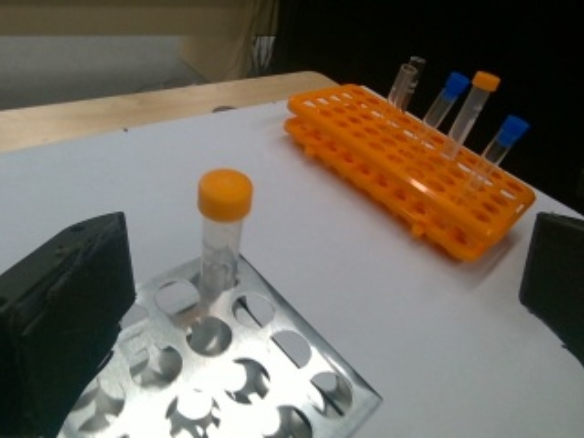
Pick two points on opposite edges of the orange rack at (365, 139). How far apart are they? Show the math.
Real size ~ 23.9 cm
Edges: (288, 101), (506, 231)
Size in the image = sqrt((506 - 288)**2 + (231 - 101)**2) = 254 px
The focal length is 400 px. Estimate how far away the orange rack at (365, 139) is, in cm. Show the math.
Depth = focal length * real size / size in the image = 400 * 23.9 / 254 = 37.6 cm
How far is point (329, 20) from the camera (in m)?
1.36
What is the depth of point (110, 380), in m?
0.14
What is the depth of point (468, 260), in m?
0.34
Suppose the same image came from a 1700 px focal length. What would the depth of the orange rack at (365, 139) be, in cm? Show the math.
Depth = focal length * real size / size in the image = 1700 * 23.9 / 254 = 160.0 cm
